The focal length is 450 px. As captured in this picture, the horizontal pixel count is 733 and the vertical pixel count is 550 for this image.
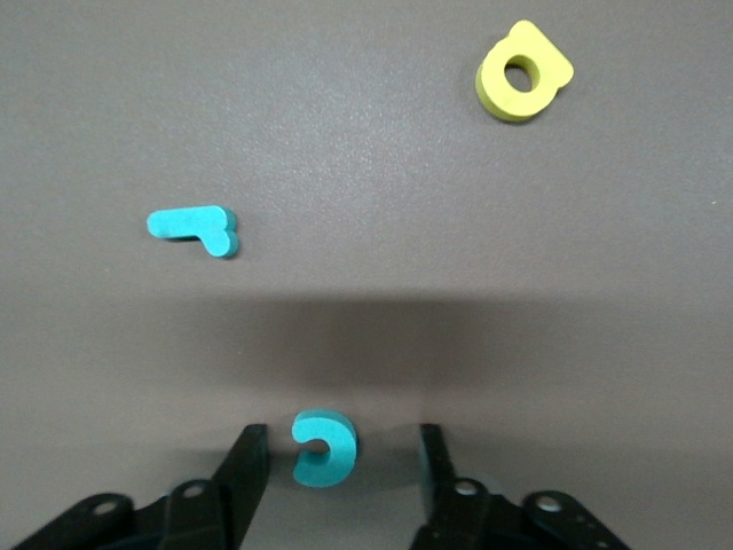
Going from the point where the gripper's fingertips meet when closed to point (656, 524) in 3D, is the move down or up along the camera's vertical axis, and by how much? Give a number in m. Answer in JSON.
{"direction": "down", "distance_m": 0.024}

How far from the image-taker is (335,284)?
0.147 m

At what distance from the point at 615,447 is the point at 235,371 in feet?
0.440

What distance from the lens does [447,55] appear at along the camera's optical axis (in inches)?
5.55

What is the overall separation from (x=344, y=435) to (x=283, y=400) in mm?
24

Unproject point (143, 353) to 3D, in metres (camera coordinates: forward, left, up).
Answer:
(0.149, 0.076, -0.025)

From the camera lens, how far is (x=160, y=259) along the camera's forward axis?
14.6 centimetres

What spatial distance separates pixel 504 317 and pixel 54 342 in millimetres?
152

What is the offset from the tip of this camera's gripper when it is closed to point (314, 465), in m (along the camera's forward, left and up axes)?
(-0.016, 0.008, 0.000)

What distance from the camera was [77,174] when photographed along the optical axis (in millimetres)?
144

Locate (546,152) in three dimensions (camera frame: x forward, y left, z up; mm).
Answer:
(144, -58, 41)

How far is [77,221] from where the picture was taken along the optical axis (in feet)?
0.475

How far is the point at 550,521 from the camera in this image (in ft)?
0.325

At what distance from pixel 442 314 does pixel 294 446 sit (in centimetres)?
6.8

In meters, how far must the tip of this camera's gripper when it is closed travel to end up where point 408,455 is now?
0.026

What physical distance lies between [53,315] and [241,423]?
0.073 meters

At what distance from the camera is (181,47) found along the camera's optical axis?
14.0 centimetres

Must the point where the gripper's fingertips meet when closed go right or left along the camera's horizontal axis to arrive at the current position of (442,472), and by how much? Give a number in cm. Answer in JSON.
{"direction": "right", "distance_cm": 3.1}

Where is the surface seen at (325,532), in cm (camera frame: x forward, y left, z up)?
(15.6, 1.6, -8.9)

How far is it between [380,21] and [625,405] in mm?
152

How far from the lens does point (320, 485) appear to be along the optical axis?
148mm

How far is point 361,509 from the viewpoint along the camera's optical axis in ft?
0.508
